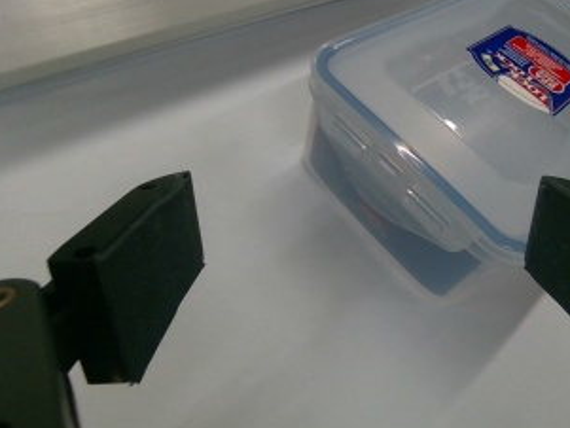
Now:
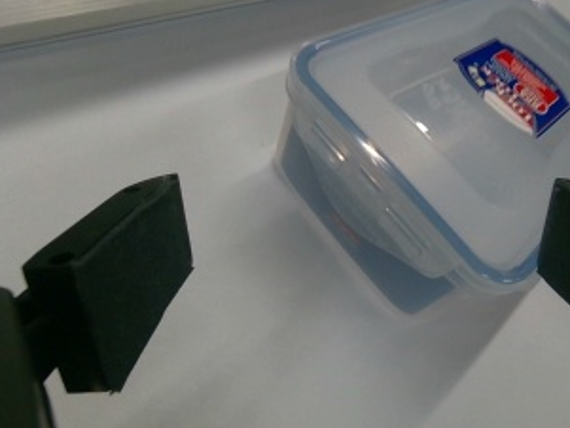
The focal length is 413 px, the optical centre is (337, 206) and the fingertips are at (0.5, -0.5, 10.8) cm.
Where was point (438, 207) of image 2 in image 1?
[457, 185]
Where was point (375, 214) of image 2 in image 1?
[398, 197]
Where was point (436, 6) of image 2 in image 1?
[450, 0]
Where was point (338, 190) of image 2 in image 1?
[362, 178]
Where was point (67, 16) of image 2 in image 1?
[113, 42]
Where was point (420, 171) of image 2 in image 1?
[438, 154]
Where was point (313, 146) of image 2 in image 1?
[336, 138]
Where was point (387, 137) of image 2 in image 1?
[405, 124]
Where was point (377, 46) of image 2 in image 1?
[393, 42]
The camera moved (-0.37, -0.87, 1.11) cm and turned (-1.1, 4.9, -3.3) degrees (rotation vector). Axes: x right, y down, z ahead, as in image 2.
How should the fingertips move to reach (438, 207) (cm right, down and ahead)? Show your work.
In image 1: (457, 185)
Lens distortion: small
Without the rotation = (457, 185) rotated by (1.1, -4.9, 3.3) degrees = (421, 183)
Parallax in y = 183 - 207 = -24 px
Pixels from centre = 183 - 206 = -23 px
Depth = (focal length * move down - pixels from centre * move ahead) / parallax = (413 * (-0.87) - (-23) * 1.11) / (-24) = (-359.31 - (-25.53)) / (-24) = -333.78 / (-24) = 13.9 cm
Right of the camera = (x - centre x) * depth / focal length = (438 - 337) * 13.9 / 413 = 3.4 cm
Down from the camera = (y - centre y) * depth / focal length = (207 - 206) * 13.9 / 413 = 0.0 cm
Offset = (right, down, depth) - fingertips = (3.4, 0.0, 13.9) - (0.5, -0.5, 10.8) = (2.9, 0.5, 3.1) cm
If I closed now, would that point be between the fingertips? no
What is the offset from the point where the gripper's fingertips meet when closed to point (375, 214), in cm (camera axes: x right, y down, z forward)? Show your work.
In image 1: (398, 197)
Lens distortion: small
Without the rotation = (398, 197) rotated by (1.1, -4.9, 3.3) degrees = (363, 192)
Parallax in y = 192 - 214 = -22 px
Pixels from centre = 192 - 206 = -14 px
Depth = (focal length * move down - pixels from centre * move ahead) / parallax = (413 * (-0.87) - (-14) * 1.11) / (-22) = (-359.31 - (-15.54)) / (-22) = -343.77 / (-22) = 15.6 cm
Right of the camera = (x - centre x) * depth / focal length = (375 - 337) * 15.6 / 413 = 1.4 cm
Down from the camera = (y - centre y) * depth / focal length = (214 - 206) * 15.6 / 413 = 0.3 cm
Offset = (right, down, depth) - fingertips = (1.4, 0.3, 15.6) - (0.5, -0.5, 10.8) = (0.9, 0.8, 4.8) cm
If I closed now, would that point be between the fingertips? no
